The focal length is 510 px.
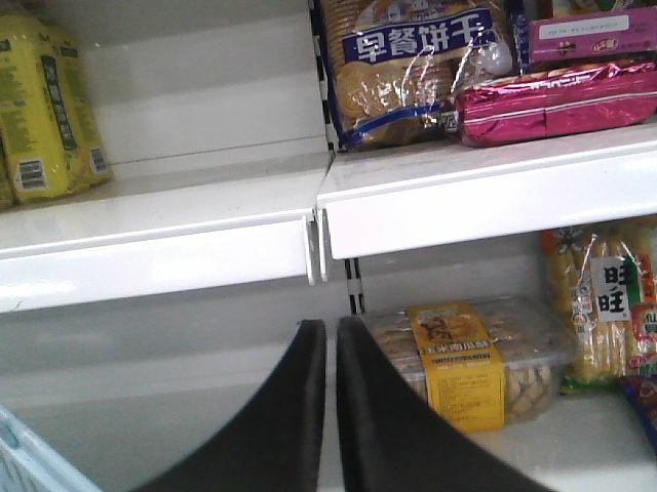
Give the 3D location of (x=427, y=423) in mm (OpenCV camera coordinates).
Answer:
(14, 28, 74)

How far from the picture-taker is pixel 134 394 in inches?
27.16

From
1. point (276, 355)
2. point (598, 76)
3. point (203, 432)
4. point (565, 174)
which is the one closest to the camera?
point (565, 174)

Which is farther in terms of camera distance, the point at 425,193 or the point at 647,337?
the point at 647,337

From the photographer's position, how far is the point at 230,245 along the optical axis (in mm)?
262

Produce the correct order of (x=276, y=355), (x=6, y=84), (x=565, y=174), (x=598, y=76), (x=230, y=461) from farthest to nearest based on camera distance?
(x=276, y=355) → (x=6, y=84) → (x=598, y=76) → (x=565, y=174) → (x=230, y=461)

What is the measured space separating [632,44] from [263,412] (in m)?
0.390

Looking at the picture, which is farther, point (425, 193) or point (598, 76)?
point (598, 76)

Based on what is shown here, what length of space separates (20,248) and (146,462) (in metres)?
0.377

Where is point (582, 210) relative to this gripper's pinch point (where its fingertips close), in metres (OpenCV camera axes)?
(0.117, -0.039, 0.115)

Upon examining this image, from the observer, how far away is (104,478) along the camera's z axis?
548 mm

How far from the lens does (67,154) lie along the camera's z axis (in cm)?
50.3

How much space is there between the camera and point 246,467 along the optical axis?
6.2 centimetres

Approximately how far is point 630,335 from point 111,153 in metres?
0.616

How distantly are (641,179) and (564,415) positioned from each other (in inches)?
14.93

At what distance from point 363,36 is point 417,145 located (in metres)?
0.114

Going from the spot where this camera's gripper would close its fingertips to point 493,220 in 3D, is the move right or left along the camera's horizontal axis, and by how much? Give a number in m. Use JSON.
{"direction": "right", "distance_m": 0.077}

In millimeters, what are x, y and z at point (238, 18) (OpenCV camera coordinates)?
(-100, -235, 565)

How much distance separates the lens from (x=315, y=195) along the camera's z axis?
12.05 inches

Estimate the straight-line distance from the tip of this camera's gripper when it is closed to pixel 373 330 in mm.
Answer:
477

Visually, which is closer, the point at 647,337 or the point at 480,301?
the point at 647,337

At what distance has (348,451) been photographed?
3.51 inches

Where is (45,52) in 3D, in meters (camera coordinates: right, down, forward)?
(-0.274, -0.172, 0.495)

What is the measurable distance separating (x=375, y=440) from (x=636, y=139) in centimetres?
24.9

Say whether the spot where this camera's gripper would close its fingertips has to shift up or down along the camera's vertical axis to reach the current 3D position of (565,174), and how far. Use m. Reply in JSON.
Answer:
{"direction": "up", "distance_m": 0.056}

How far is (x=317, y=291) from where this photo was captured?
25.31 inches

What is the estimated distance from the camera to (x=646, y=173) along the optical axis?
0.233 m
